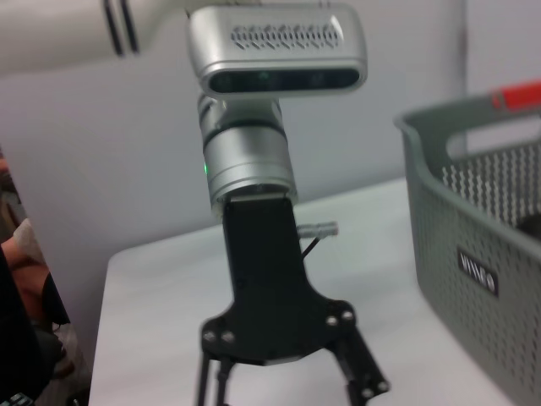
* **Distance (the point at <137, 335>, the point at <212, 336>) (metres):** 0.314
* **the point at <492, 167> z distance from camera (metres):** 0.569
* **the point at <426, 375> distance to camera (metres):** 0.448
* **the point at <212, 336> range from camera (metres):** 0.294
